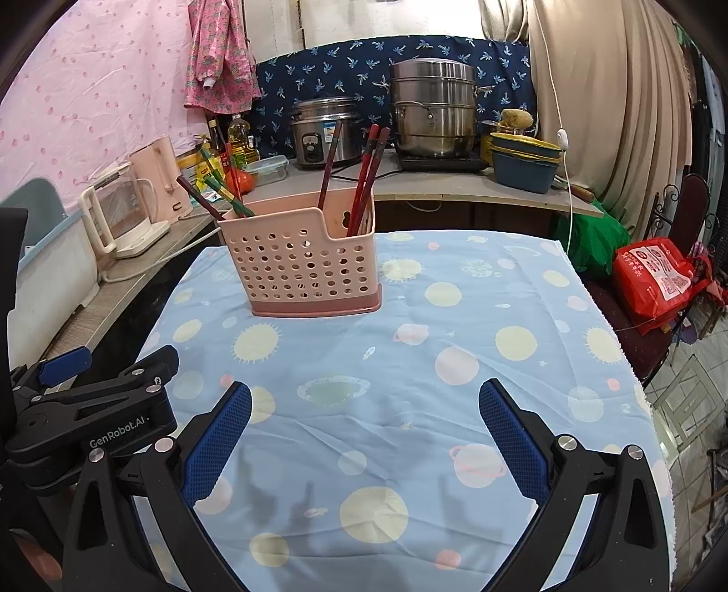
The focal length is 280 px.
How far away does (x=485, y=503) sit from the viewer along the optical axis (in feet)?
0.556

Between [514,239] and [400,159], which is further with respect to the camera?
[400,159]

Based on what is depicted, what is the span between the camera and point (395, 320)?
1.125 ft

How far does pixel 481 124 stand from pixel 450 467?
3.458 feet

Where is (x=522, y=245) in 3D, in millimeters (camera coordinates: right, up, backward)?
(292, 113, -461)

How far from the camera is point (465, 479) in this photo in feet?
0.622

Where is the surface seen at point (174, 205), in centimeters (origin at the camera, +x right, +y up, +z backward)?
(-51.2, 27.2, -59.4)

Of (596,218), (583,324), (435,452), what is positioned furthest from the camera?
(596,218)

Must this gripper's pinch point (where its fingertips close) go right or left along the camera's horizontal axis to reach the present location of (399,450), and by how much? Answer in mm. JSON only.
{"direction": "right", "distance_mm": 28}

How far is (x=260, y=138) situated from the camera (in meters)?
1.090

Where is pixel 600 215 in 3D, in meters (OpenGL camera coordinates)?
(0.657, 0.256, -0.556)

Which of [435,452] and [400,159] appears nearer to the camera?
[435,452]

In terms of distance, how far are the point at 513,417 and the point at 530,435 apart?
0.010 meters

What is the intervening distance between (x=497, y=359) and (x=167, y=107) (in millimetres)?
1316

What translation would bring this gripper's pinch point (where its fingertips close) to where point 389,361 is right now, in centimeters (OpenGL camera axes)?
(2.4, -2.2, -16.7)

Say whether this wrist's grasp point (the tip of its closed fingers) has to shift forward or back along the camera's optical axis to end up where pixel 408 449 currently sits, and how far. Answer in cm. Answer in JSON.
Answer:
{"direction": "forward", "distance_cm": 9.0}

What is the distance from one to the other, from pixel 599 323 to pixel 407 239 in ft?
1.155

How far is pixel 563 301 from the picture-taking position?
33.6 cm

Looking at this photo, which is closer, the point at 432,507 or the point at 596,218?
the point at 432,507

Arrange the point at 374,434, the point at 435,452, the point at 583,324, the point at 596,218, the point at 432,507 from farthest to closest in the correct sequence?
1. the point at 596,218
2. the point at 583,324
3. the point at 374,434
4. the point at 435,452
5. the point at 432,507

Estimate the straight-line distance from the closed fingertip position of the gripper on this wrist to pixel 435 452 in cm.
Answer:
13.5

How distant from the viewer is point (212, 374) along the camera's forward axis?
0.990 ft

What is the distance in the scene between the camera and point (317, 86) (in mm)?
894

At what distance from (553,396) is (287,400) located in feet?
0.896

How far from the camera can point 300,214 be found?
277mm

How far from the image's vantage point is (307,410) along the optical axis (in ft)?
0.849

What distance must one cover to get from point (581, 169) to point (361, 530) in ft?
4.333
